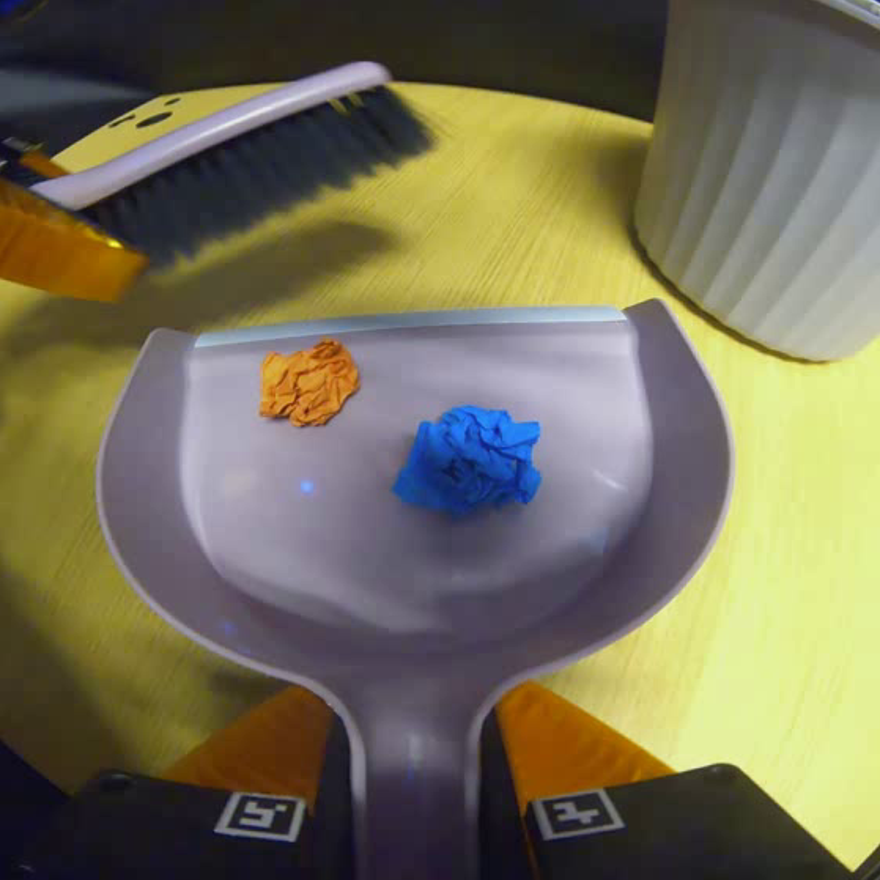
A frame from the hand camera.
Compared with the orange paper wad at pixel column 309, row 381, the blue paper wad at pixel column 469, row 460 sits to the right in the photo.
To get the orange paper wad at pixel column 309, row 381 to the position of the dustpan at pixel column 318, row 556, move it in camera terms 1 centimeter to the right, 7 centimeters down and 2 centimeters back.
